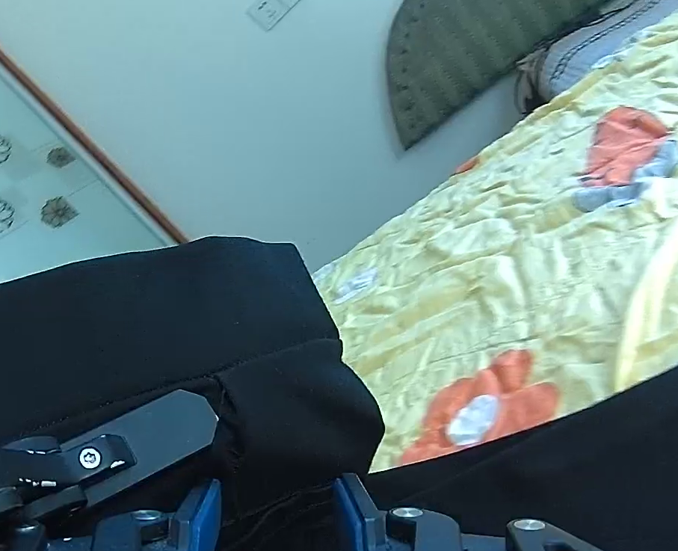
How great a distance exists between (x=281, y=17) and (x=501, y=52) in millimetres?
588

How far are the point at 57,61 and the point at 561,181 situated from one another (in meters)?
1.664

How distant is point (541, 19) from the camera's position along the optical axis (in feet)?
4.082

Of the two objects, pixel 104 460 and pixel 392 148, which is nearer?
pixel 104 460

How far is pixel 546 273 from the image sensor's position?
1.177 ft

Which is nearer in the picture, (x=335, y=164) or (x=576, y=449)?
(x=576, y=449)

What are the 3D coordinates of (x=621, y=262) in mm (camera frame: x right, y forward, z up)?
(169, 304, 13)

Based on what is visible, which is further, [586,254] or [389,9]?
[389,9]

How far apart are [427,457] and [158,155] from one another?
1.573m

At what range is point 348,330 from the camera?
55.4cm

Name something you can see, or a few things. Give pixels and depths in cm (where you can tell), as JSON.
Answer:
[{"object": "quilt", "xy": [658, 245], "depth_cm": 28.4}, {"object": "pants", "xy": [164, 335]}]

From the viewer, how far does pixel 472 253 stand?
19.00 inches

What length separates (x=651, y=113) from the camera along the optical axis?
1.418 ft

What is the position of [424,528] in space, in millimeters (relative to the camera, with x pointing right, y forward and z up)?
(15, 88, -43)

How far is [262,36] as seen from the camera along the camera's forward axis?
1.455m

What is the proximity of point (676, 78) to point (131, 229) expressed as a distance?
60.31 inches

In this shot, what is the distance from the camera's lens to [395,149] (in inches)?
59.70

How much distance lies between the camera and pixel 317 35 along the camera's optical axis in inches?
56.21
